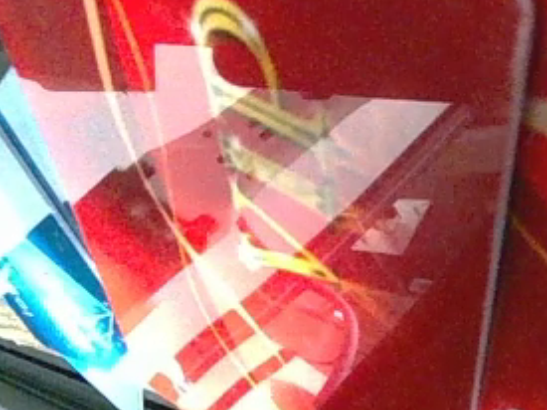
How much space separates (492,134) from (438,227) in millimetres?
10

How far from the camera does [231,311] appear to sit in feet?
0.28

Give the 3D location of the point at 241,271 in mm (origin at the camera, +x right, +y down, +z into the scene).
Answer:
(-3, 6, 77)

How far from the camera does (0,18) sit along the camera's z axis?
0.261 feet

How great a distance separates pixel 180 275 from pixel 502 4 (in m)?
0.06

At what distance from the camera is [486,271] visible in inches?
2.06

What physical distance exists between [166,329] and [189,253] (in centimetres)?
2.2

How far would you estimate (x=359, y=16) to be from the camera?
46 mm

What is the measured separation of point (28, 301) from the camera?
0.499 ft

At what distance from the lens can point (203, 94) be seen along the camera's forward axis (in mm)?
62

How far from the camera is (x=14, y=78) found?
10.3 centimetres

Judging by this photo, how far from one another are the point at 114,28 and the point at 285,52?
1.8 centimetres

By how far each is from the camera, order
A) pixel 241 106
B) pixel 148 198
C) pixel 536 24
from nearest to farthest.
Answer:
pixel 536 24 < pixel 241 106 < pixel 148 198

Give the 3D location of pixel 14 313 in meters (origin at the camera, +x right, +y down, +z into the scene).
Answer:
(-0.053, 0.023, 0.171)

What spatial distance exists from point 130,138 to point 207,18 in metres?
0.02

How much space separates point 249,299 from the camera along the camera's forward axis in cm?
8.0

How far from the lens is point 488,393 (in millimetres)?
62

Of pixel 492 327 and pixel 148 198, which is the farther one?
pixel 148 198

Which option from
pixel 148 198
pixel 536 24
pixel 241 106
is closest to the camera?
pixel 536 24

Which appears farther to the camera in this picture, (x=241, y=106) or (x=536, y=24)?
(x=241, y=106)

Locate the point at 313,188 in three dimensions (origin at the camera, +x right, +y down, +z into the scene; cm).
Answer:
(0.3, -0.1, 6.0)

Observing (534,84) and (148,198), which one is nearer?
(534,84)

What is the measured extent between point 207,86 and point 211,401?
0.192 ft
